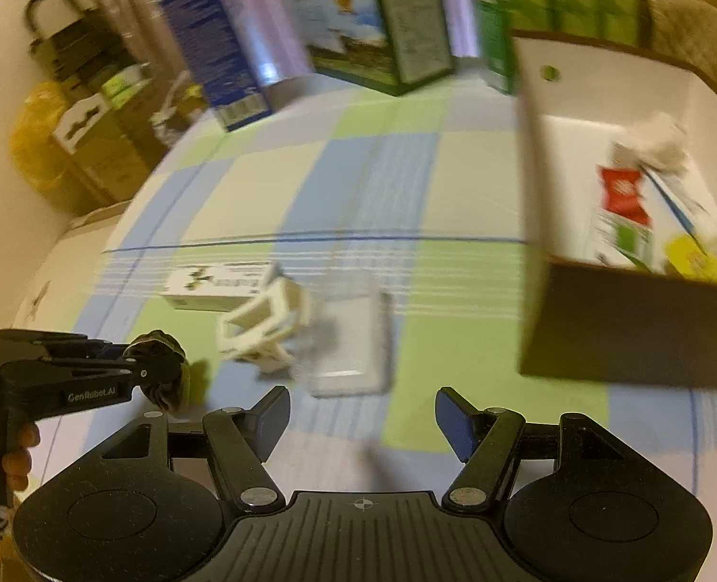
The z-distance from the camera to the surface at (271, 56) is 133.2 centimeters.
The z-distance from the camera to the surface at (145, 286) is 37.7 centimeters.
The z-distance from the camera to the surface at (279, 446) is 22.8 centimeters.
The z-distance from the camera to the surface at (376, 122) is 43.8 centimeters.
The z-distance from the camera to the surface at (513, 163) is 33.3 centimeters.
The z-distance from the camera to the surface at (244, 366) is 27.4 centimeters.
